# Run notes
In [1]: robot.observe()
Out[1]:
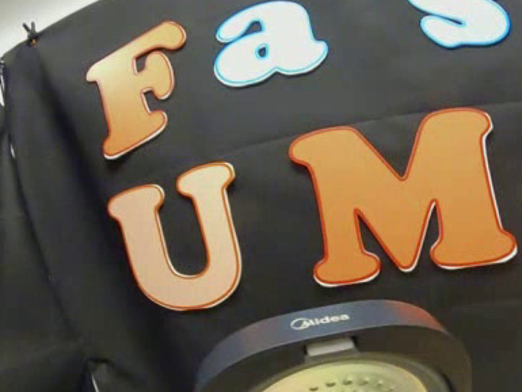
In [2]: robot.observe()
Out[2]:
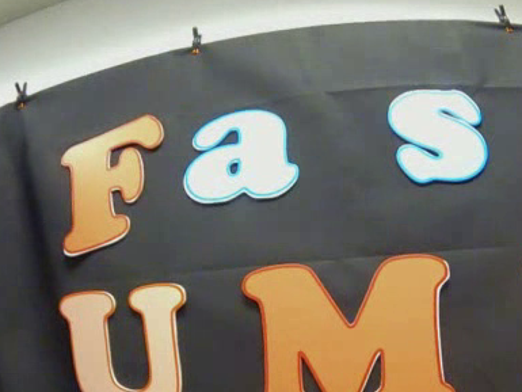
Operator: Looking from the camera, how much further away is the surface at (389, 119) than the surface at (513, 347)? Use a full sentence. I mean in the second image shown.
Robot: Compared with the surface at (513, 347), the surface at (389, 119) is farther from the lens by 24.4 cm.
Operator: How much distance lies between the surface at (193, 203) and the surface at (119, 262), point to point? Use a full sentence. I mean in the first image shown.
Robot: A straight line from the surface at (193, 203) to the surface at (119, 262) would be 27.6 cm long.
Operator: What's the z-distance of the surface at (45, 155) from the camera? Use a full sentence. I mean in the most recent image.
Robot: Relative to the camera, the surface at (45, 155) sits at a depth of 106.4 cm.
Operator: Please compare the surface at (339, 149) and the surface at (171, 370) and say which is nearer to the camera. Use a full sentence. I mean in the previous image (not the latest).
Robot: For the surface at (339, 149) versus the surface at (171, 370), closer to the camera is the surface at (339, 149).
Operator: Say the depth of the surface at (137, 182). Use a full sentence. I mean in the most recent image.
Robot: The surface at (137, 182) appears at a camera distance of 93.8 cm.
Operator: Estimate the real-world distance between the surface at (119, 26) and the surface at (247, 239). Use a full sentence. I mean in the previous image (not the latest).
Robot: The distance from the surface at (119, 26) to the surface at (247, 239) is 74.1 cm.
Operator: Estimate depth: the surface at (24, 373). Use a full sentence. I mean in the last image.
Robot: The surface at (24, 373) has a depth from the camera of 85.3 cm.
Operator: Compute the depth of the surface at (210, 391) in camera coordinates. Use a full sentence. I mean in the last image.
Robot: From where the picture was taken, the surface at (210, 391) is about 71.8 cm away.
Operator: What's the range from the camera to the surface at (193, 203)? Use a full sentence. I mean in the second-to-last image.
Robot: Along the camera's viewing axis, the surface at (193, 203) is 88.2 cm out.
